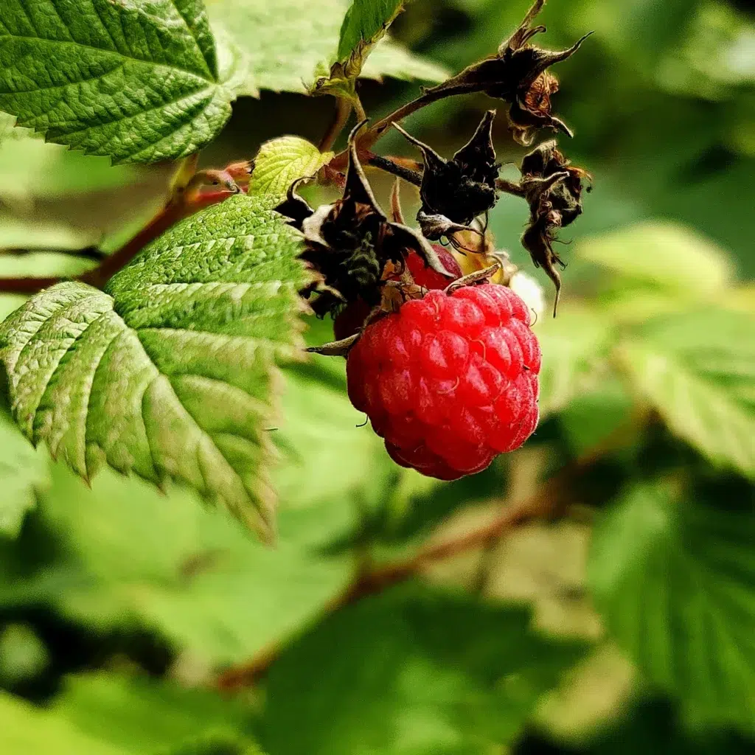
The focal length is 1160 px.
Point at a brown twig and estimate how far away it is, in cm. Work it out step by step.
Pixel: (449, 548)
Edge pixels: (217, 684), (646, 421)
Apparent span = sqrt((646 - 217)**2 + (684 - 421)**2) = 503 px
Actual span ~ 8.3 cm
Distance from the camera = focal length * actual span / apparent span = 1160 * 8.3 / 503 = 19.1 cm
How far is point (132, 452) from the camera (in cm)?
9.6
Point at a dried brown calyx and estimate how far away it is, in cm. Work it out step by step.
Pixel: (352, 242)
Edge pixels: (296, 181), (380, 299)
Apparent span = sqrt((380 - 296)**2 + (299 - 181)**2) = 145 px
Actual span ~ 1.2 cm
Distance from the camera = focal length * actual span / apparent span = 1160 * 1.2 / 145 = 9.6 cm
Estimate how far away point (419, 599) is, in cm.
18.1
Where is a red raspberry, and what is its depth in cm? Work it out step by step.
Pixel: (449, 380)
Edge pixels: (380, 436), (528, 315)
Apparent span = sqrt((528 - 380)**2 + (436 - 315)**2) = 191 px
Actual span ~ 1.8 cm
Distance from the camera = focal length * actual span / apparent span = 1160 * 1.8 / 191 = 10.9 cm
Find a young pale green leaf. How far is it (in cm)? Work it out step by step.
Pixel: (661, 258)
Edge pixels: (579, 243), (732, 270)
Apparent span = sqrt((732 - 579)**2 + (270 - 243)**2) = 155 px
Actual span ~ 2.6 cm
Distance from the camera = focal length * actual span / apparent span = 1160 * 2.6 / 155 = 19.5 cm
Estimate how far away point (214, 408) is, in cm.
9.4
